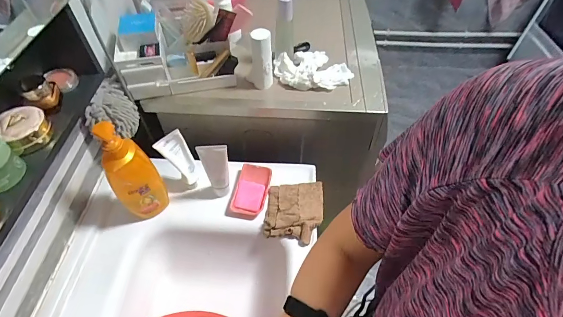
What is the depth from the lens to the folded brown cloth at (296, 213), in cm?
71.7
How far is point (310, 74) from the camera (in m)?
0.787
